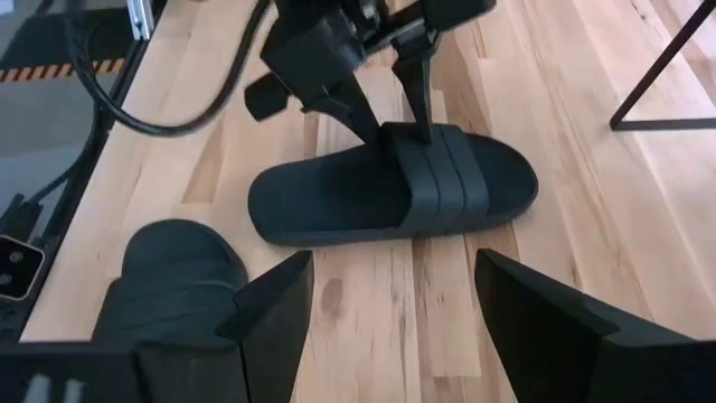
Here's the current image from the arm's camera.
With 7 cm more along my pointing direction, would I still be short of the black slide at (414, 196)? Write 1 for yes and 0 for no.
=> 1
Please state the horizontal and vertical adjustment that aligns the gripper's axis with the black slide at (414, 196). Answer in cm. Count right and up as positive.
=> [2.4, -3.2]
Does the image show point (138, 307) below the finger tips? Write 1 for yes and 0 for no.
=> 1
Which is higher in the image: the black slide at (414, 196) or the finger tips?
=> the black slide at (414, 196)
